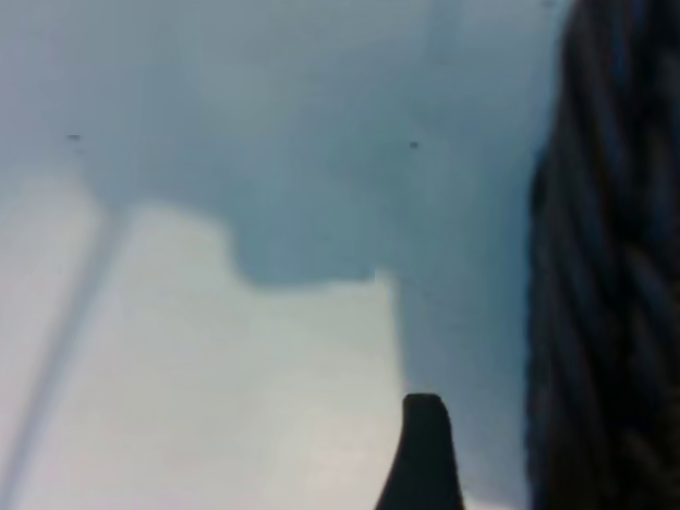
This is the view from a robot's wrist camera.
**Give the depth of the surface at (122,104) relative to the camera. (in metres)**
0.165 metres

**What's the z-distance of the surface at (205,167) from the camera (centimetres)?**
16.8 centimetres

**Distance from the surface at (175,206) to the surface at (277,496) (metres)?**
0.099 metres

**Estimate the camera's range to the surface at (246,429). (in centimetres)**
18.3 centimetres

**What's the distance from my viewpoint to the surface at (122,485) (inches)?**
7.4 inches

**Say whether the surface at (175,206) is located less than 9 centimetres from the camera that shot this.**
Nope

